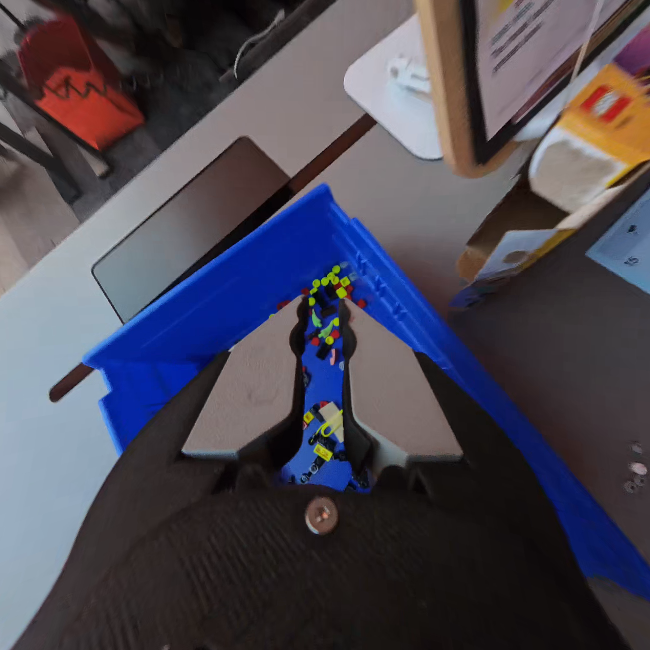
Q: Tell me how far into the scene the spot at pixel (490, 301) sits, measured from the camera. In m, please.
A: About 0.250 m from the camera.
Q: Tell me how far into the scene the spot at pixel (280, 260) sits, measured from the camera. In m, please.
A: About 0.222 m from the camera.
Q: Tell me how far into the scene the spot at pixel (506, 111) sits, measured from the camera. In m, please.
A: About 0.183 m from the camera.
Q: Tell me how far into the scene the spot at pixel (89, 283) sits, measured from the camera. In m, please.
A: About 0.332 m from the camera.
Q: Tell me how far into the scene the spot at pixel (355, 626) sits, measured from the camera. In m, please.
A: About 0.038 m from the camera.
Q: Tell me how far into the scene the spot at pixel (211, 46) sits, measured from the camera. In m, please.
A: About 1.343 m from the camera.
